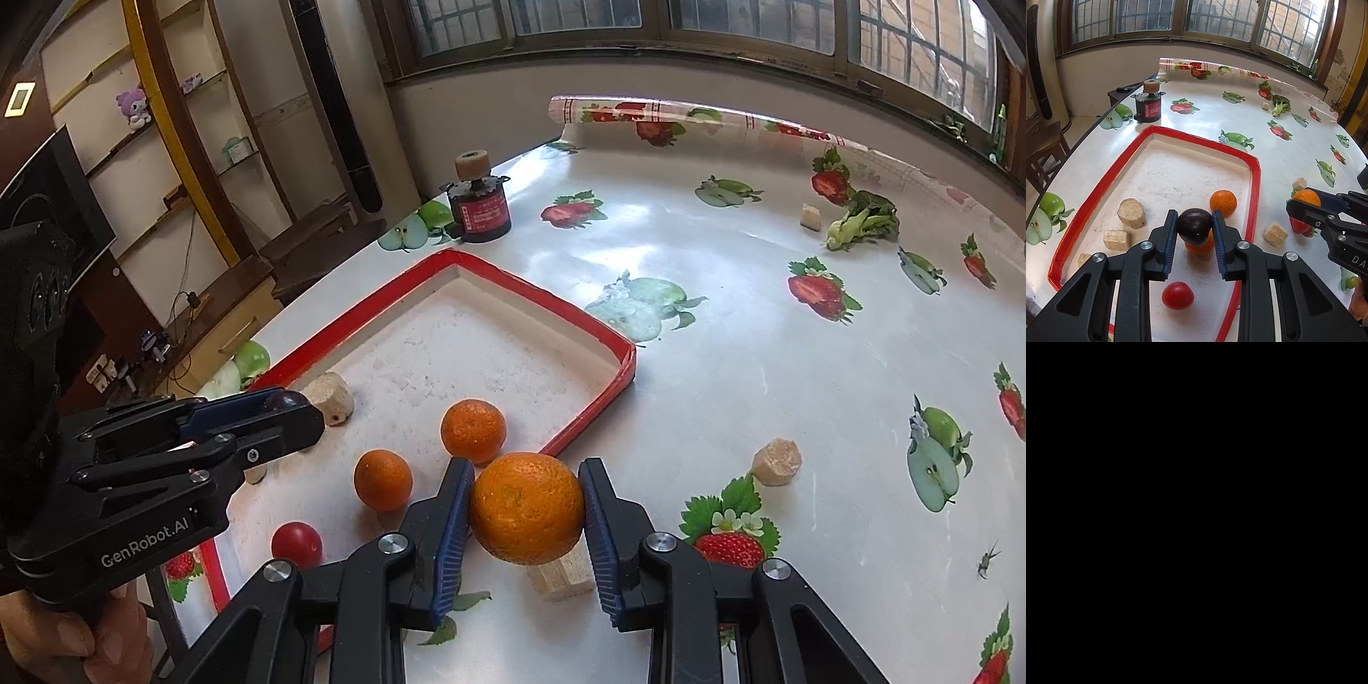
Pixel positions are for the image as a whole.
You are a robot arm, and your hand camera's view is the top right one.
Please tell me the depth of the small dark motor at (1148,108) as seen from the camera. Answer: approx. 31.1 centimeters
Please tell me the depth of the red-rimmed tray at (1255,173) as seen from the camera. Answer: approx. 25.1 centimeters
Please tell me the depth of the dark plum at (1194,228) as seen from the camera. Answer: approx. 10.6 centimeters
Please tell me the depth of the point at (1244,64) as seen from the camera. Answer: approx. 106.0 centimeters
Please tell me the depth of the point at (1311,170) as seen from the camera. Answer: approx. 31.5 centimeters
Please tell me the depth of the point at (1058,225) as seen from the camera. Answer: approx. 15.8 centimeters
